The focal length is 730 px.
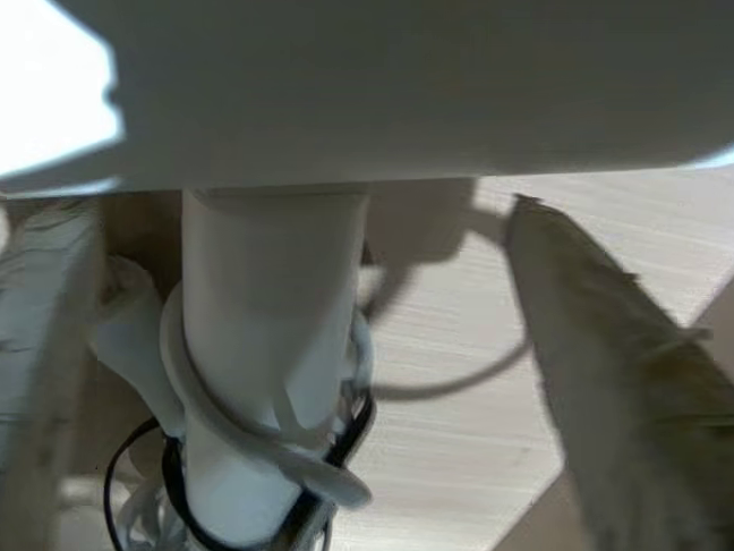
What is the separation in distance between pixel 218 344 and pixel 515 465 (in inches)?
6.52

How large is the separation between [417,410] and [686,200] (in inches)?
3.76

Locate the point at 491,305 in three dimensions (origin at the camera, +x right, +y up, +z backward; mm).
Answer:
(33, -8, -214)

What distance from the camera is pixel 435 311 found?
212 millimetres

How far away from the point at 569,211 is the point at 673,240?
0.03 meters

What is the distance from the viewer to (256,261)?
0.11 m

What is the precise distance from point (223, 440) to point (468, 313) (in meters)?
0.10

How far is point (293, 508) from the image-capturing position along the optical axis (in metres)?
0.15

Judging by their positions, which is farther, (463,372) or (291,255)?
(463,372)

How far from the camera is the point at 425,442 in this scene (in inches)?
9.63

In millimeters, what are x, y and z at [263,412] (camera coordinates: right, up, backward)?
(-19, -24, -130)

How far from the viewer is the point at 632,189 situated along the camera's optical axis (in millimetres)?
198

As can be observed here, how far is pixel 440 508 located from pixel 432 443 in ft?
0.12

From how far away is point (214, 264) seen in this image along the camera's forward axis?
114 mm

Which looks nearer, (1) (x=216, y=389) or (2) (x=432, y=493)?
(1) (x=216, y=389)

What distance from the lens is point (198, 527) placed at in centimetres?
15.7

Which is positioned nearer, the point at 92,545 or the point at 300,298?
the point at 300,298

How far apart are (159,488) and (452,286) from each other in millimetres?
94

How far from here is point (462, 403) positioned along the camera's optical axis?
0.774 ft

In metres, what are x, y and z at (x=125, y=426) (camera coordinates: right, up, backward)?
(-0.068, -0.043, -0.199)

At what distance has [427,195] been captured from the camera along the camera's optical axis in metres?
0.19
